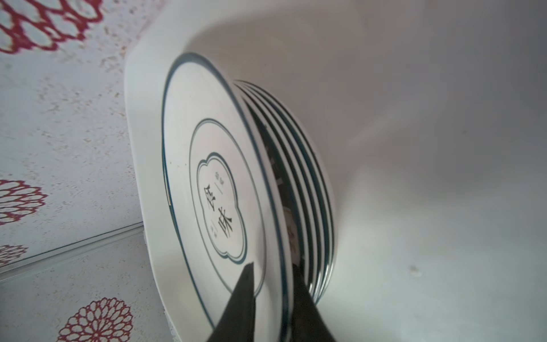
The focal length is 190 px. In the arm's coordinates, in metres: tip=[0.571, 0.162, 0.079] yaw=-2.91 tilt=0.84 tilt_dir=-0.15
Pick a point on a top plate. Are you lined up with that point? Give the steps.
Top plate: at (223, 195)
Where the gripper would land, going straight down: (272, 276)
Offset right in the image ≈ -0.058 m
Offset up in the image ≈ 0.024 m
Image right, in the arm's axes = (cos(yaw), sin(yaw)) = (cos(-2.91), sin(-2.91)) = (-0.973, -0.230)
Image up, in the arm's axes = (-sin(yaw), cos(yaw)) = (0.230, -0.973)
Move = offset right · image right + offset up · image up = -0.058 · (-0.973, -0.230) + 0.024 · (0.230, -0.973) = (0.062, -0.010) m
Goal = tip + move = (0.571, 0.162) + (0.062, -0.010) = (0.633, 0.152) m
Length of the move = √(0.062² + (-0.010)²) = 0.063 m
Lined up (within 0.02 m)? 0.063 ≥ 0.02, so no
